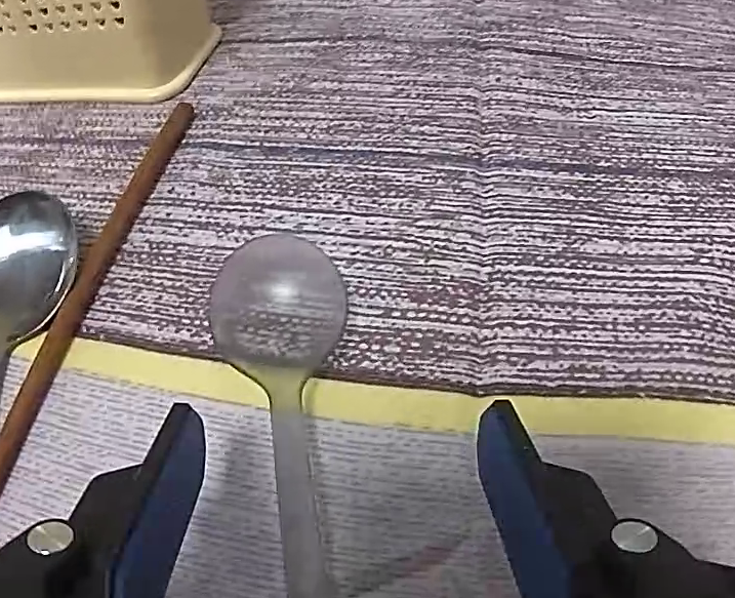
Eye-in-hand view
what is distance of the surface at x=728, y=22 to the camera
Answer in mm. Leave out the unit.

263

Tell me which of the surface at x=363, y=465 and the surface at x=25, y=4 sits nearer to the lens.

surface at x=363, y=465

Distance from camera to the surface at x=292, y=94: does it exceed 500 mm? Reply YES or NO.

NO

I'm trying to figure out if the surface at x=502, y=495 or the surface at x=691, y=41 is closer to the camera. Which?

surface at x=502, y=495

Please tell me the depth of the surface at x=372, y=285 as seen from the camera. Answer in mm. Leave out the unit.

174

